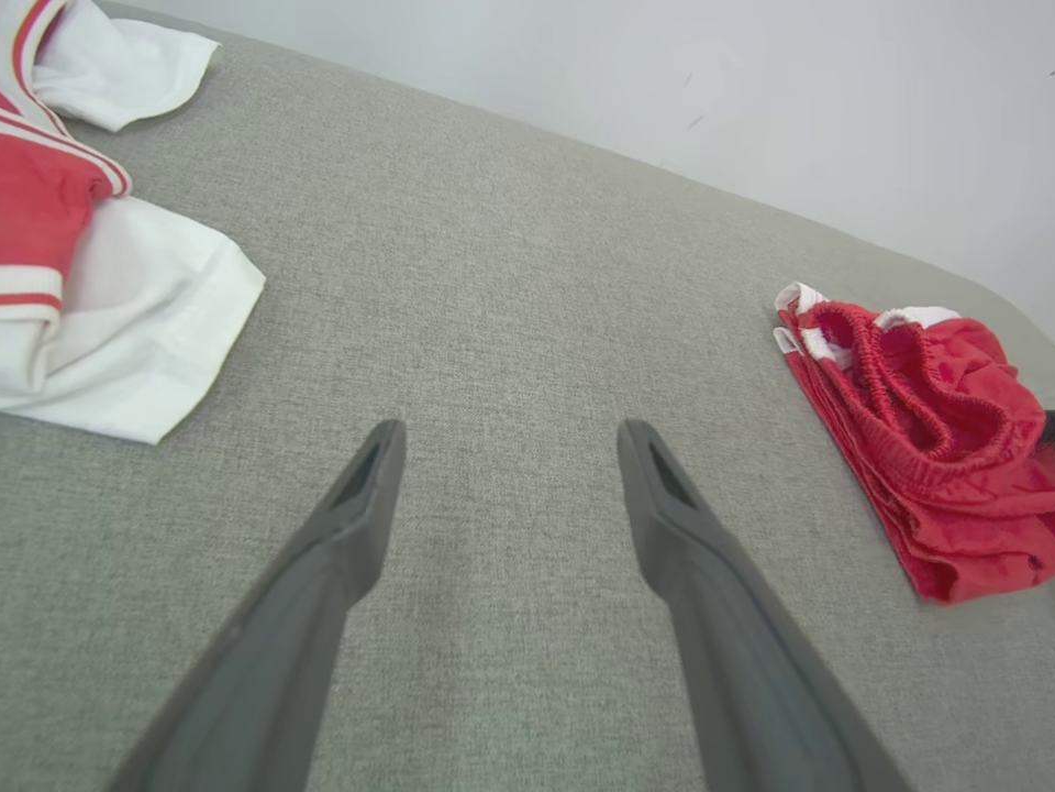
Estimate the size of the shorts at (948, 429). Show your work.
True size ≈ 13.1 cm
Edges: (883, 314), (1037, 586)
Apparent size = √((1037 − 883)² + (586 − 314)²) = 313 px
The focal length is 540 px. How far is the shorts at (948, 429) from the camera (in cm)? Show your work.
Distance from the camera = focal length × true size / apparent size = 540 × 13.1 / 313 = 22.6 cm
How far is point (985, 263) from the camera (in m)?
0.747
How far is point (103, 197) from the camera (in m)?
0.168
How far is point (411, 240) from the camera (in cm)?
22.9
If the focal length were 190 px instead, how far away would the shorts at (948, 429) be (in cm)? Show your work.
Distance from the camera = focal length × true size / apparent size = 190 × 13.1 / 313 = 8.0 cm
